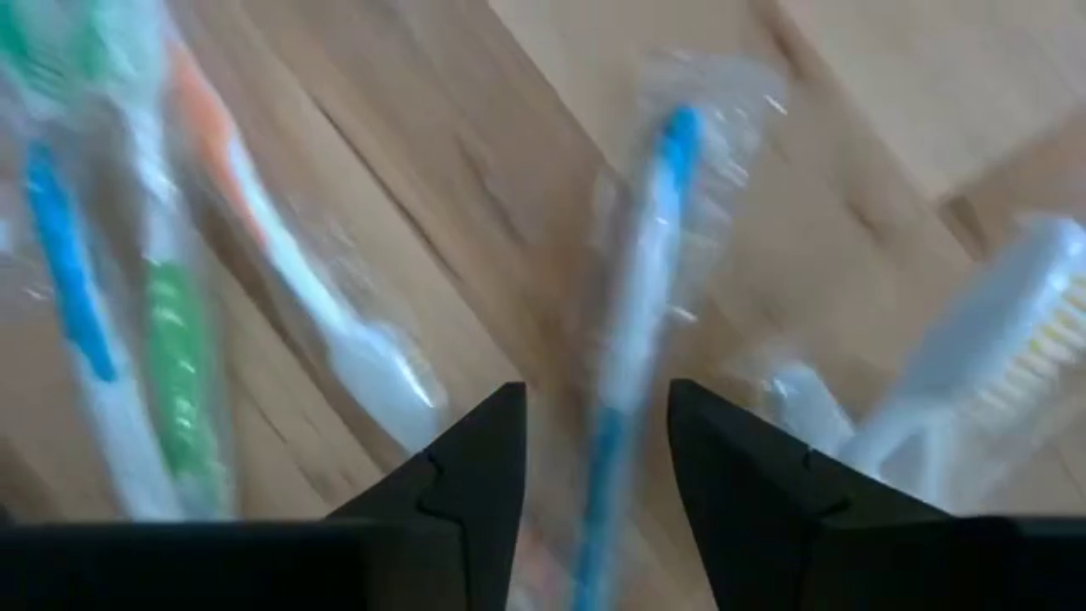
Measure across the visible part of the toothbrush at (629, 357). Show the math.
Physical size ~ 1.1 cm
Edge pixels: (606, 353), (654, 362)
Size in pixels = sqrt((654 - 606)**2 + (362 - 353)**2) = 49 px
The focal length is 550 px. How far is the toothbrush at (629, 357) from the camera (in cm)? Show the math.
Distance from the camera = focal length * physical size / size in pixels = 550 * 1.1 / 49 = 12.3 cm
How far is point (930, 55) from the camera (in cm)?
10.1
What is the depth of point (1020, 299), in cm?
10.3
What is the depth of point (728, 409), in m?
0.09
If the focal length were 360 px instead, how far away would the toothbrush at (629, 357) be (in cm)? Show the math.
Distance from the camera = focal length * physical size / size in pixels = 360 * 1.1 / 49 = 8.1 cm
